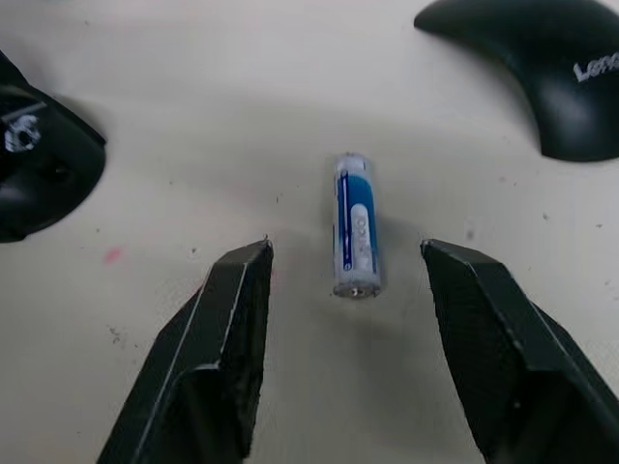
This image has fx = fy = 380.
point column 131, row 120 behind point column 4, row 252 (depth)	3.0 centimetres
farther from viewpoint the blue battery at column 355, row 225 vs point column 286, row 117	point column 286, row 117
camera-nearest of point column 328, row 251 and point column 258, row 327	point column 258, row 327
foreground pick, point column 544, row 219 vs point column 234, row 299	point column 234, row 299
direct distance the blue battery at column 355, row 225–point column 234, row 299	5.5 centimetres
d(point column 286, row 117, point column 258, row 327)	9.6 centimetres
